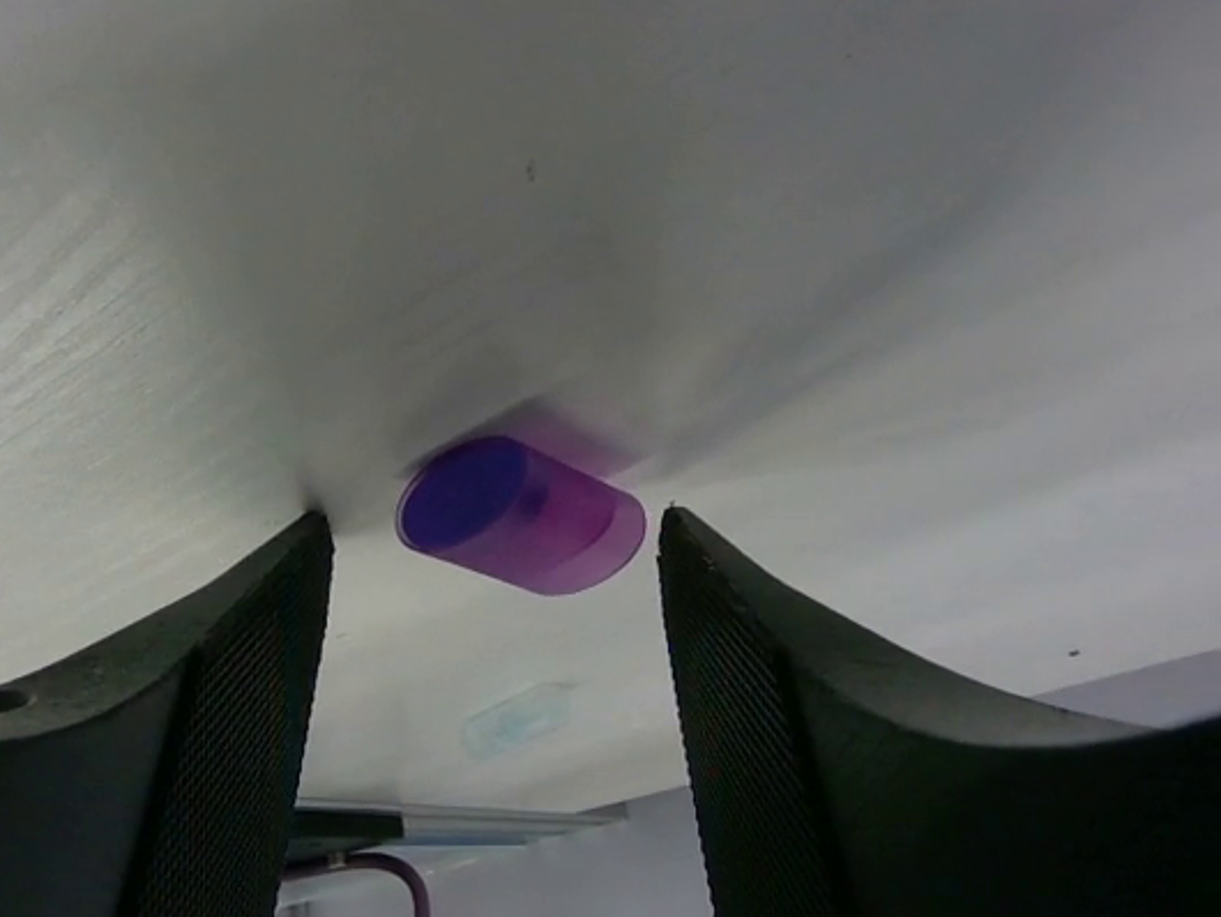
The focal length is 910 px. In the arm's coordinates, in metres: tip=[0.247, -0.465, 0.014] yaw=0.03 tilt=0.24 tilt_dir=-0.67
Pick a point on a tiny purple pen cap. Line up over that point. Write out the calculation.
Tiny purple pen cap: at (491, 508)
Spot straight below the gripper: (486, 514)
Gap right in the picture ≈ 0.000 m
Gap up in the picture ≈ 0.020 m
Picture right, in the arm's axes = (cos(yaw), sin(yaw)) = (cos(0.03), sin(0.03)) = (1.000, 0.030)
Picture up, in the arm's axes = (-sin(yaw), cos(yaw)) = (-0.030, 1.000)
Move = gap right × picture right + gap up × picture up = 0.000 × (1.000, 0.030) + 0.020 × (-0.030, 1.000) = (-0.001, 0.020) m
Goal = tip + move = (0.247, -0.465) + (-0.001, 0.020) = (0.246, -0.445) m
Distance to move = √((-0.001)² + 0.020²) = 0.02002 m
Lined up to begin with (within 0.02 m)? 0.02002 ≥ 0.02, so no
